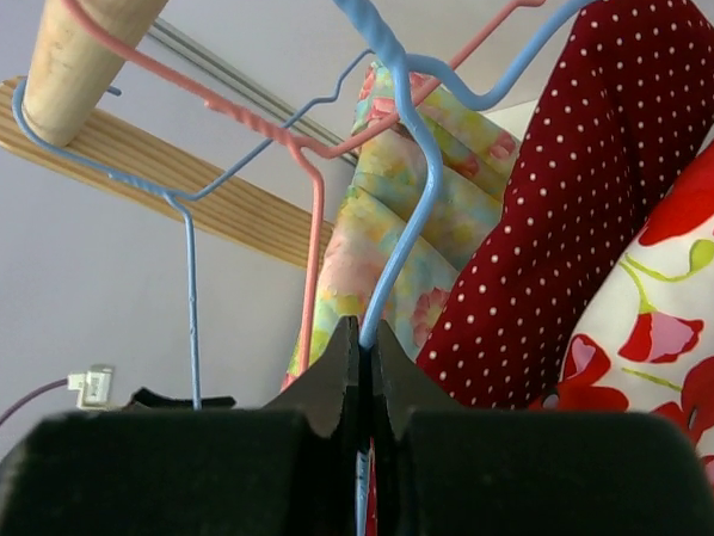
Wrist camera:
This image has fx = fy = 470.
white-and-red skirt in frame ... yes
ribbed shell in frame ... no
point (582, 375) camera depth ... 191 millimeters
